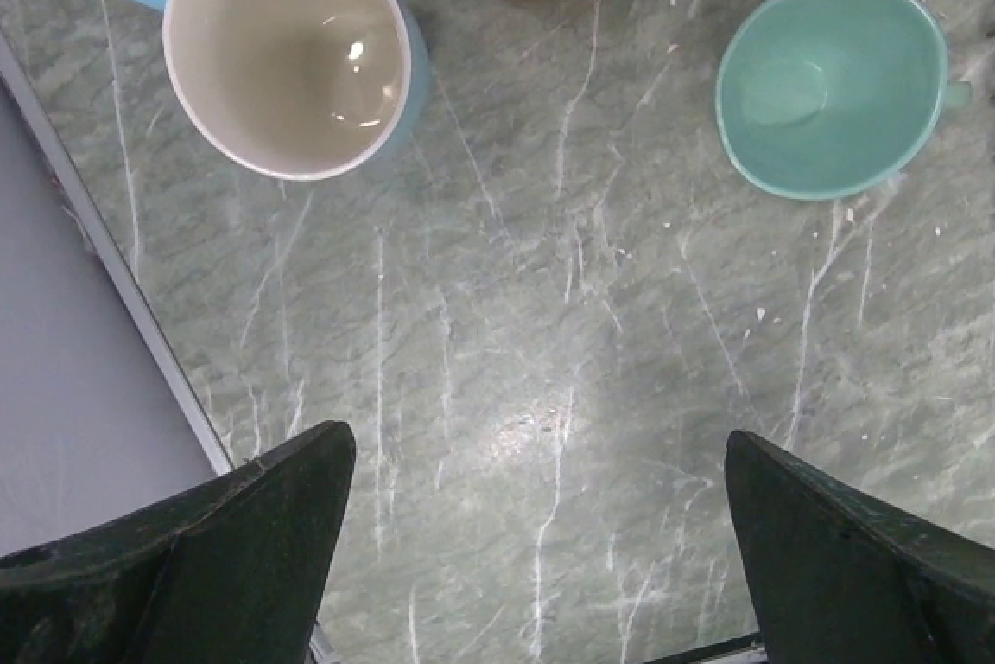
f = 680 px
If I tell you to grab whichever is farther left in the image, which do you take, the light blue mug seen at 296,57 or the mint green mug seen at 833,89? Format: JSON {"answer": "the light blue mug"}
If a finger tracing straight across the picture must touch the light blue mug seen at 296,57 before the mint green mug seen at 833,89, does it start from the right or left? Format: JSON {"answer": "left"}
